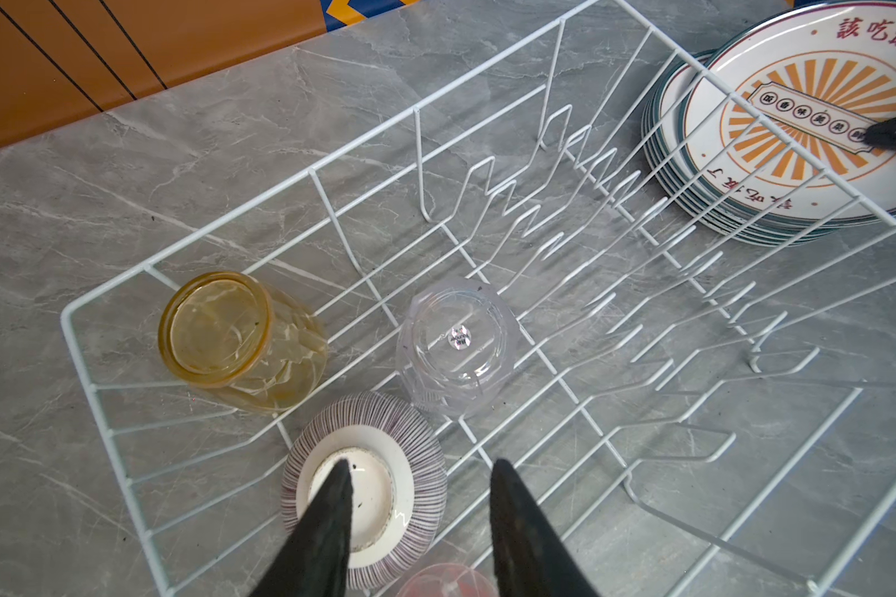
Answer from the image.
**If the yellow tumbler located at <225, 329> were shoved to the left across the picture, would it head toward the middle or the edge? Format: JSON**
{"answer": "the edge"}

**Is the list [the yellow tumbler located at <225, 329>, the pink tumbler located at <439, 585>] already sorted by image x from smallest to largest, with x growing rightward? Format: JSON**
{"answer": "yes"}

